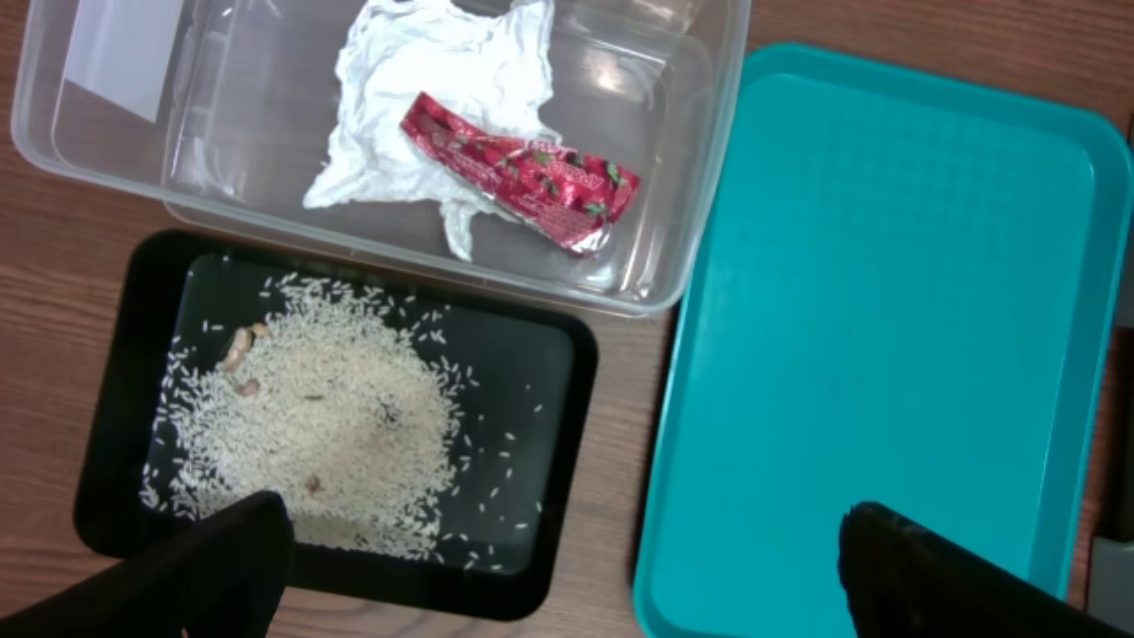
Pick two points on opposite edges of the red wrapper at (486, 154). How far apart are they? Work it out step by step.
Real size ≈ 13.2 cm
Endpoints: (408, 115), (617, 220)
Size in the image = √((617 − 408)² + (220 − 115)²) = 234 px
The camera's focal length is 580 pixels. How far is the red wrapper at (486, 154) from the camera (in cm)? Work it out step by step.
Depth = focal length × real size / size in the image = 580 × 13.2 / 234 = 32.7 cm
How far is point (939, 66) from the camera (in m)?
0.40
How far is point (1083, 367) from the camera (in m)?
0.40
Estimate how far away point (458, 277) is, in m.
0.37
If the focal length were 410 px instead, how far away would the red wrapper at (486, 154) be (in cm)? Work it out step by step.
Depth = focal length × real size / size in the image = 410 × 13.2 / 234 = 23.1 cm
